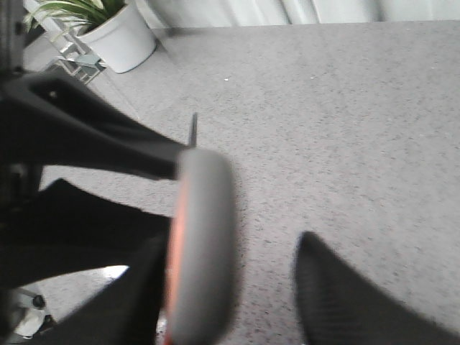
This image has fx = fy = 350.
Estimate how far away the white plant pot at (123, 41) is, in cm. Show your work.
Physical size ≈ 14.7 cm
Edge pixels: (100, 56), (146, 25)
Apparent size = √((146 - 100)² + (56 - 25)²) = 55 px
Depth = focal length · physical size / apparent size = 350 · 14.7 / 55 = 93.5 cm
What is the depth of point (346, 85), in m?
0.50
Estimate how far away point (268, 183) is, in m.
0.44
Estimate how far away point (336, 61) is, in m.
0.55
